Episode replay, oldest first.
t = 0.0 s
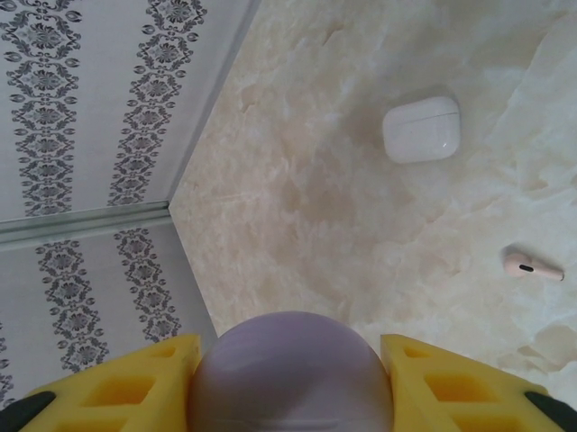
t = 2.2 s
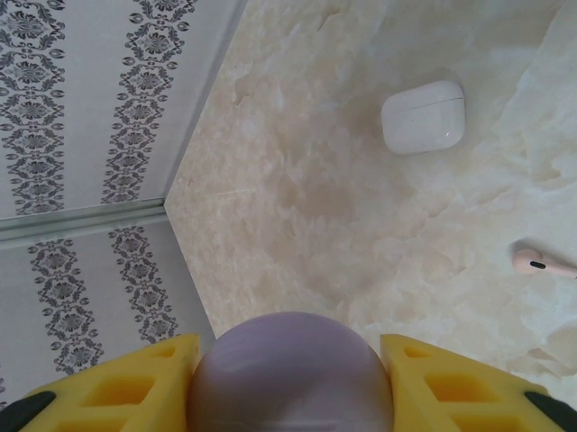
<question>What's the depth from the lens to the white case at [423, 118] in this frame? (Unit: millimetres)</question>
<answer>240 millimeters.</answer>
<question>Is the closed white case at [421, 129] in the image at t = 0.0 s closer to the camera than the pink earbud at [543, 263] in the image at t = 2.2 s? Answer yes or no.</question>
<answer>No.</answer>
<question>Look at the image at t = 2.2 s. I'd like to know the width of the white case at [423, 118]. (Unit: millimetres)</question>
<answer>57 millimeters.</answer>
